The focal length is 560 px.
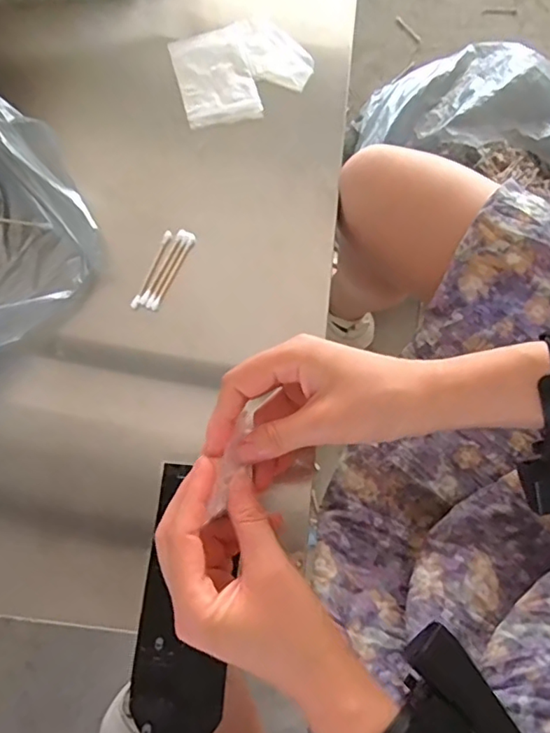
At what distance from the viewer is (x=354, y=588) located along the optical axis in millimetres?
419

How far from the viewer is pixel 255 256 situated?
0.464 m

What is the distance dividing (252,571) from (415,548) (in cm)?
21.2

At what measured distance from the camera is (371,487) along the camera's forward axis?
0.457 m

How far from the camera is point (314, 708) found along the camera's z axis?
283 mm

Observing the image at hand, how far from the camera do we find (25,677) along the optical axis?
80.2 cm

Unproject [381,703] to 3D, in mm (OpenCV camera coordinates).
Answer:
(55, 174, 289)

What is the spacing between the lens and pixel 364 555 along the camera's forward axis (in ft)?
1.440

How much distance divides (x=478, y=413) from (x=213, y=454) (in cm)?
14.7

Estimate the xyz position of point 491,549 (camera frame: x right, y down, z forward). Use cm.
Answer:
(15.9, 13.5, 41.2)

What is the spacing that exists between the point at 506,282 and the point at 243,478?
23.8 centimetres

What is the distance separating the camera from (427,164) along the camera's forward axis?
431mm

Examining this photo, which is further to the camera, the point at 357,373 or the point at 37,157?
the point at 37,157

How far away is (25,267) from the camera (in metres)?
0.452

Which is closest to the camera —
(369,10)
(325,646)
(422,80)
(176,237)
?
(325,646)

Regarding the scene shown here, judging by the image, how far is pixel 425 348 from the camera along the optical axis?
446 millimetres

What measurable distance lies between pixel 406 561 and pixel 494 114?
851mm

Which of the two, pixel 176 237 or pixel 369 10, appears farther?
pixel 369 10

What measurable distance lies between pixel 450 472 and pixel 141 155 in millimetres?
377

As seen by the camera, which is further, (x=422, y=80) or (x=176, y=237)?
(x=422, y=80)

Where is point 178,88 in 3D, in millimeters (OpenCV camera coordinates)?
(-88, -255, 513)

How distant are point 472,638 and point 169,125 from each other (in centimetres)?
47.7

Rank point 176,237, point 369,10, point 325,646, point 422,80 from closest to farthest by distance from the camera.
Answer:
point 325,646 → point 176,237 → point 422,80 → point 369,10
